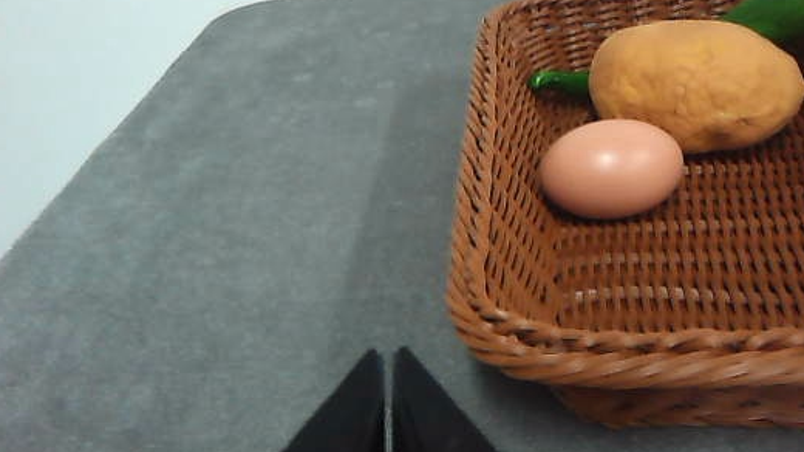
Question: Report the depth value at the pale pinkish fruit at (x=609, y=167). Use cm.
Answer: 29.2 centimeters.

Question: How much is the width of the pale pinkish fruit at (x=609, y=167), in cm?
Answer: 6.0 centimeters.

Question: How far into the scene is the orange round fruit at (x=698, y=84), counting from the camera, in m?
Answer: 0.307 meters.

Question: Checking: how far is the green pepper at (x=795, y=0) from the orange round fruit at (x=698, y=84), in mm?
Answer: 87 millimeters.

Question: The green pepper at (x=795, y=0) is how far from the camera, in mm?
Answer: 344 millimeters.

